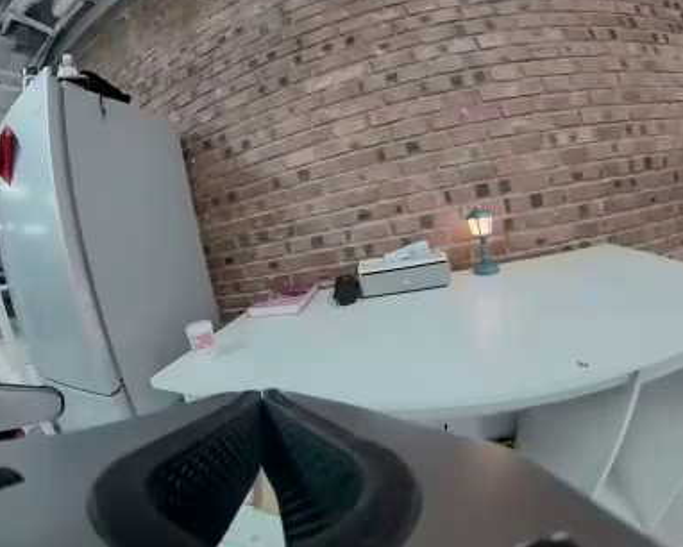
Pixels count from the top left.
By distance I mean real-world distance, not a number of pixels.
From the spot at pixel (480,272) to the spot at pixel (421,437) it is 79.3 centimeters.
Looking through the camera, the spot at pixel (109,292) is about 49.9 centimeters away.
Going straight from the spot at pixel (304,446) to the spot at pixel (508,204) covers 96.1 centimeters.
The distance from the camera to the spot at pixel (421,437) is 7.8 centimeters.
